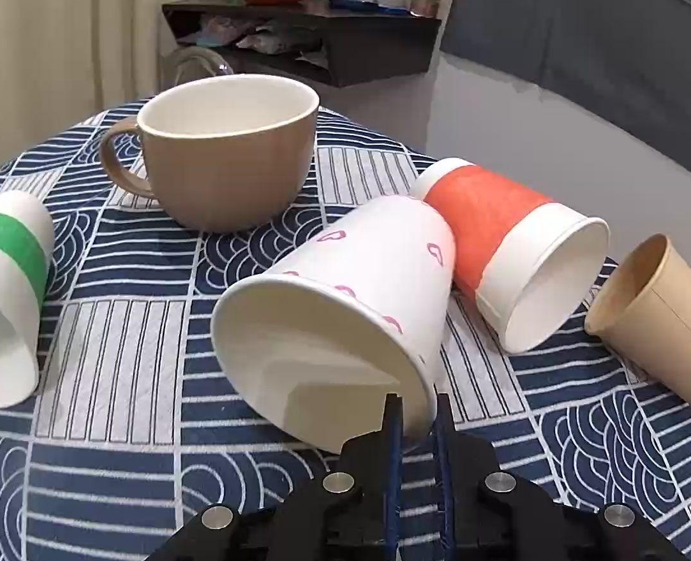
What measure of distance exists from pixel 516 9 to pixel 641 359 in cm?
74.7

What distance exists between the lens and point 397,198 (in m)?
0.165

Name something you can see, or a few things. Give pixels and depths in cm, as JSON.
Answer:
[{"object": "beige mug", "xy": [225, 153], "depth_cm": 16.8}, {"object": "brown cup", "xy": [665, 319], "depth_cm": 14.0}]

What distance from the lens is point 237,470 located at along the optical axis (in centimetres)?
12.9

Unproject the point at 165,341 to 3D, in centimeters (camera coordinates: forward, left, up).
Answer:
(16.5, 8.3, -2.6)

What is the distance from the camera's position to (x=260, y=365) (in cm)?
13.7

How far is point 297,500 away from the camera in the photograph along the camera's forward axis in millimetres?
70

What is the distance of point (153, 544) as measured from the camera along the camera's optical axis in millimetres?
103

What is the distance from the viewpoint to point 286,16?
0.605 meters

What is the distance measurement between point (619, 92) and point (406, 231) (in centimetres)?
70.3

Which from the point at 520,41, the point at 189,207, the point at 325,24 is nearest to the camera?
the point at 189,207

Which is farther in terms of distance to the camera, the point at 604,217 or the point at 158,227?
the point at 604,217

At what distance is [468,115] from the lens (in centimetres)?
79.1

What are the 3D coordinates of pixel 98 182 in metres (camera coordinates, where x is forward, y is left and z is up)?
(0.251, 0.191, 0.077)

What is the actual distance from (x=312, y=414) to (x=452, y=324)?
0.086 metres

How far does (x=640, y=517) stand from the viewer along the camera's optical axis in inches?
1.98

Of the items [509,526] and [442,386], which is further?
[442,386]

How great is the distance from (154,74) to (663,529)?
4.001ft
